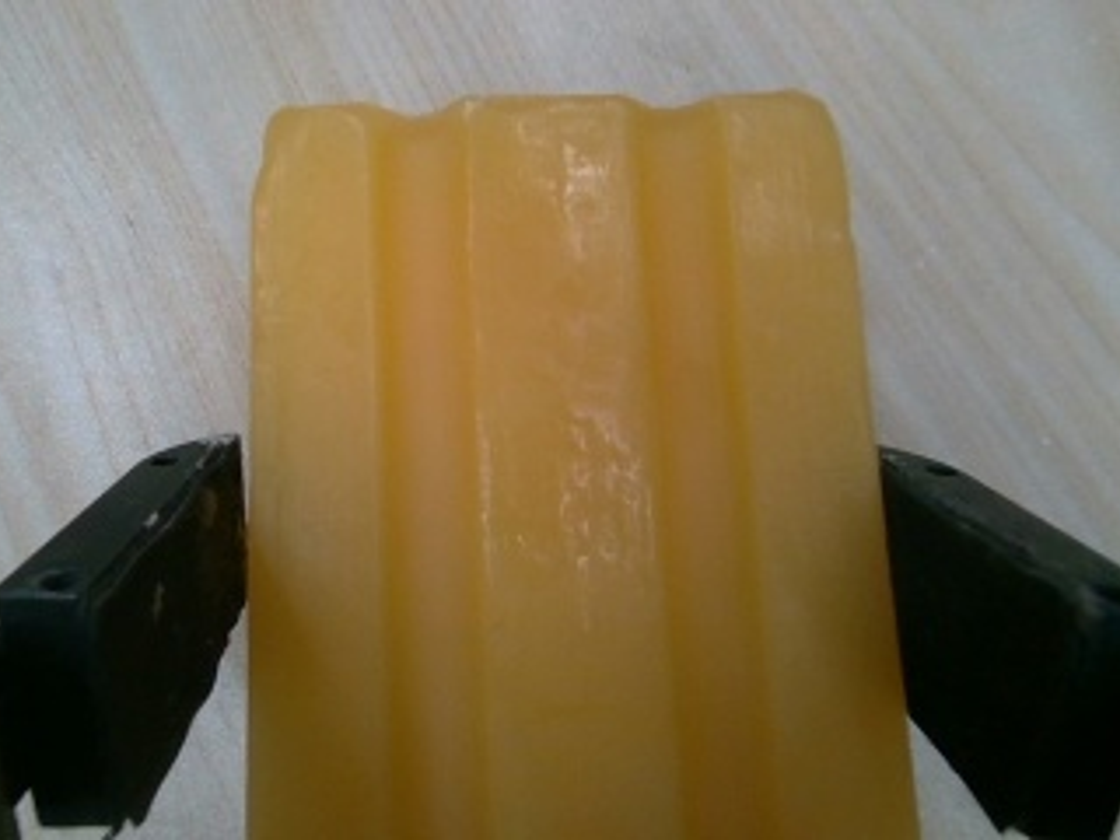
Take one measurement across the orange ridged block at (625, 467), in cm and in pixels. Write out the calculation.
Actual size ≈ 6.4 cm
Edges: (253, 467), (876, 467)
Apparent size = 876 − 253 = 623 px
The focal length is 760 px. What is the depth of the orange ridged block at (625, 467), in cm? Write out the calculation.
Depth = focal length × actual size / apparent size = 760 × 6.4 / 623 = 7.8 cm
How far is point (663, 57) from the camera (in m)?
0.124
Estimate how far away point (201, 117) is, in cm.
12.4
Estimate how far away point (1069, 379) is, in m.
0.118
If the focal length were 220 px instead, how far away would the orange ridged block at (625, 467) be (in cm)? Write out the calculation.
Depth = focal length × actual size / apparent size = 220 × 6.4 / 623 = 2.3 cm
